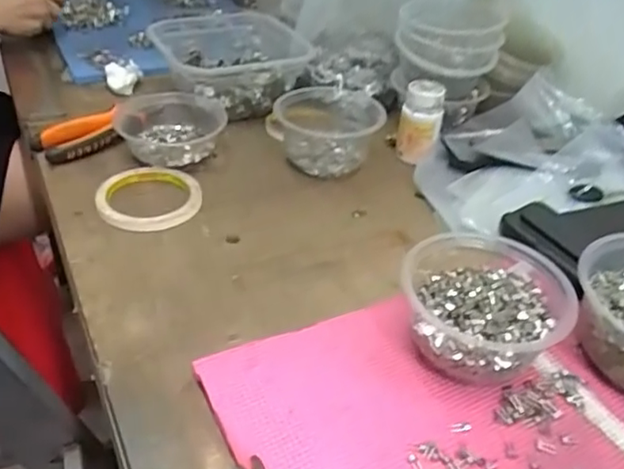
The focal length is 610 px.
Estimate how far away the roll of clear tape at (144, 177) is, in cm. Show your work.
Edges: (94, 202), (202, 196)
Real span ~ 10.5 cm
Apparent span = sqrt((202 - 94)**2 + (202 - 196)**2) = 108 px
Distance from the camera = focal length * real span / apparent span = 610 * 10.5 / 108 = 59.3 cm
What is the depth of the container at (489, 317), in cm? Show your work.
Edges: (408, 307), (578, 307)
Real span ~ 12.1 cm
Apparent span = 578 - 408 = 170 px
Distance from the camera = focal length * real span / apparent span = 610 * 12.1 / 170 = 43.4 cm
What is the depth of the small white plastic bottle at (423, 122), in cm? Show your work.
Edges: (429, 79), (411, 164)
Real span ~ 9.5 cm
Apparent span = sqrt((429 - 411)**2 + (164 - 79)**2) = 87 px
Distance from the camera = focal length * real span / apparent span = 610 * 9.5 / 87 = 66.6 cm
